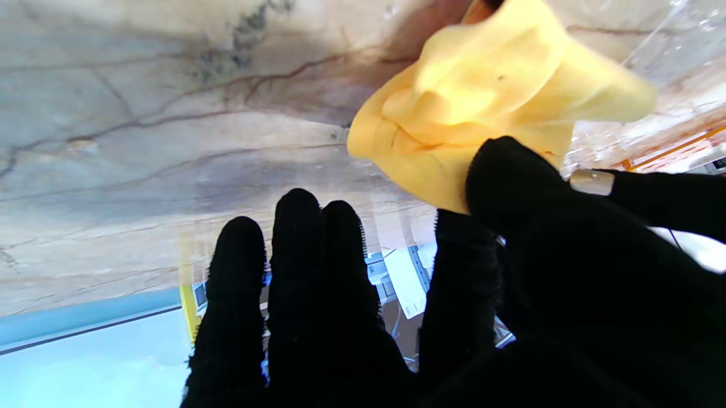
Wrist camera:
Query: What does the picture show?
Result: Black gripper fingers are beside a crumpled yellow-orange cloth against a glossy, veined, marble-like surface.
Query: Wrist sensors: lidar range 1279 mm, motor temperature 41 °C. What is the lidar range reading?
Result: 1279 mm
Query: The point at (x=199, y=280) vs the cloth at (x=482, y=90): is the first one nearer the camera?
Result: Nope
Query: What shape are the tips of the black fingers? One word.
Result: Rounded
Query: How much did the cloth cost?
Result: Can't tell from the photo.
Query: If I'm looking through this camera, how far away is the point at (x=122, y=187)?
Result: Somewhere near 12.1 cm.
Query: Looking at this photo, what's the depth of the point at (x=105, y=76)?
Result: It's roughly 7.3 cm from the lens.
